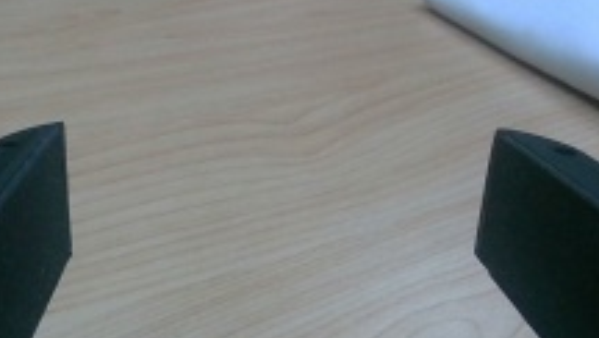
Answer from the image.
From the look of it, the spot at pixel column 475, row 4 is 35.5 cm from the camera.
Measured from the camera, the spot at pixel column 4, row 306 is 7.2 cm away.
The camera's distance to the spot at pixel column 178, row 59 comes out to 31.6 cm.
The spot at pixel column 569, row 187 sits 8.6 cm from the camera.
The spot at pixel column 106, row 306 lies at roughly 18.1 cm from the camera.
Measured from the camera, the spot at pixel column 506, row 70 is 32.5 cm away.
